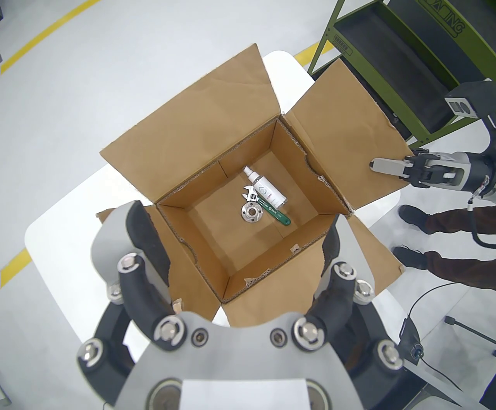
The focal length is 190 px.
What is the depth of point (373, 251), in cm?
31.6
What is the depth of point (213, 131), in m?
0.34
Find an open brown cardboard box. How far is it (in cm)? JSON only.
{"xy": [302, 182], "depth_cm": 48.1}
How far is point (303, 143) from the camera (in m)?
0.37
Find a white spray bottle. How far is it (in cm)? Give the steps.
Position in the image: (265, 190)
Edge pixels: (244, 168), (282, 205)
Size in the image = √((282 - 244)² + (205 - 168)²) = 53 px
Actual size ≈ 14.5 cm
Distance from the camera = focal length · actual size / size in the image = 190 · 14.5 / 53 = 52.0 cm
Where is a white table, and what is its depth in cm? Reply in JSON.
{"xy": [58, 218], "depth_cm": 51.1}
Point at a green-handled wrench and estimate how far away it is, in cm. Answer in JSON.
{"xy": [271, 210], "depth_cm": 50.4}
